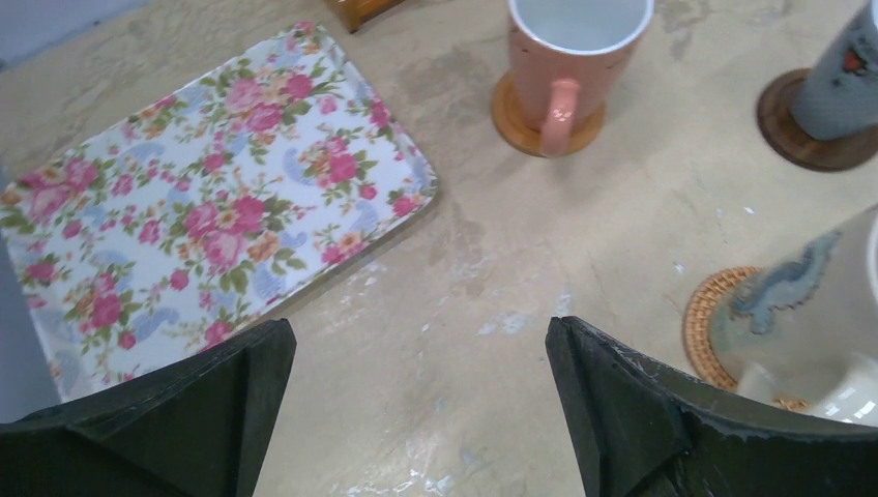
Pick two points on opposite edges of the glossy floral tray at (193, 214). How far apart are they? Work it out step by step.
Actual size ~ 29.8 cm
Edge pixels: (31, 310), (386, 109)
Size in pixels = sqrt((386 - 31)**2 + (310 - 109)**2) = 408 px
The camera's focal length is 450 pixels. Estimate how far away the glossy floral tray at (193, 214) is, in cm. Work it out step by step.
Distance from the camera = focal length * actual size / size in pixels = 450 * 29.8 / 408 = 32.9 cm
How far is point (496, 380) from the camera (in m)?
0.296
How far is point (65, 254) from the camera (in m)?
0.341
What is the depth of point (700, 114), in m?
0.349
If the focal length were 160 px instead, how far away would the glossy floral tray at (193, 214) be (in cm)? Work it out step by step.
Distance from the camera = focal length * actual size / size in pixels = 160 * 29.8 / 408 = 11.7 cm
